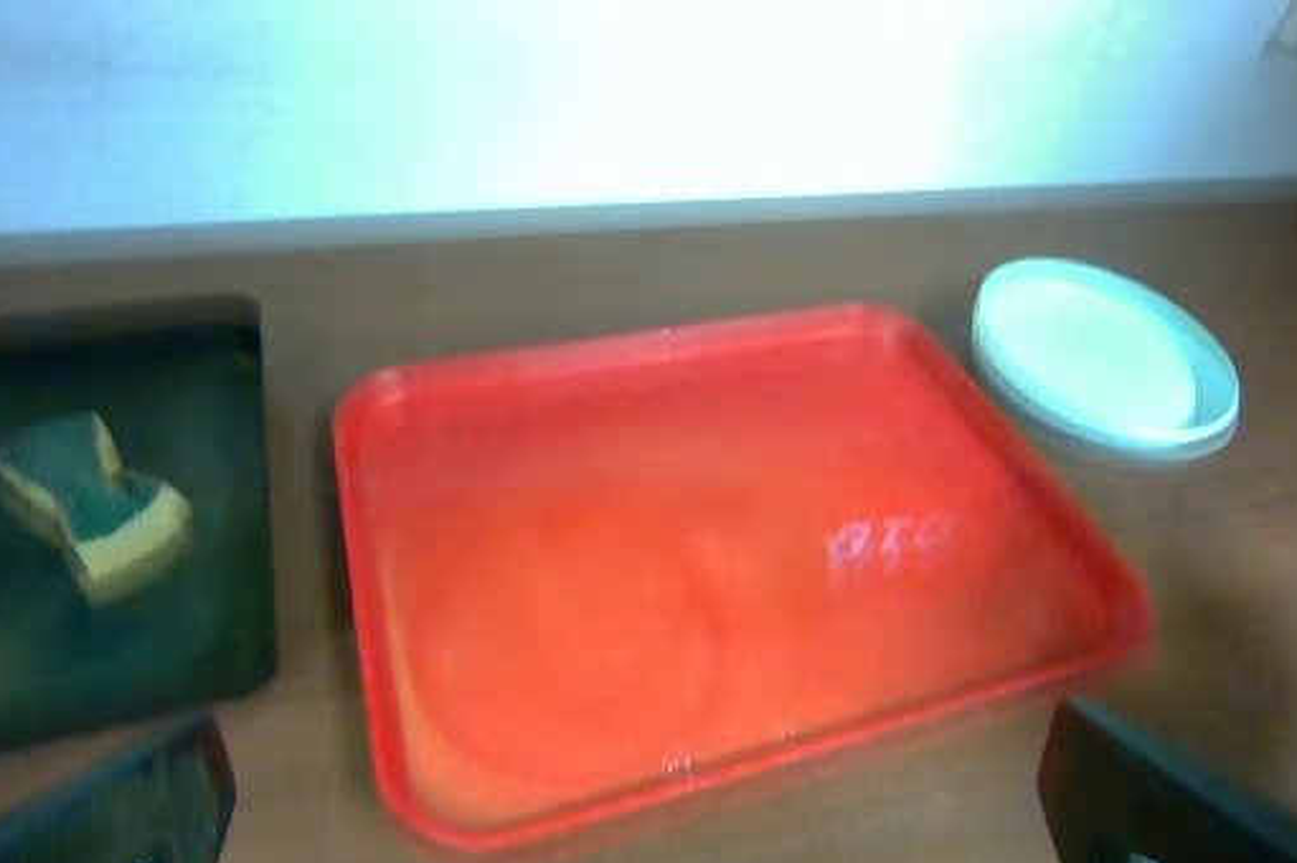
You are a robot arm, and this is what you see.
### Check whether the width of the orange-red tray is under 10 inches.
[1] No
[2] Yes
[1] No

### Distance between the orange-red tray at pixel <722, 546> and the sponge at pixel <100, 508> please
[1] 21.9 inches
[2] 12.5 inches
[2] 12.5 inches

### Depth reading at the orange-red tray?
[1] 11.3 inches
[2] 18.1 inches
[2] 18.1 inches

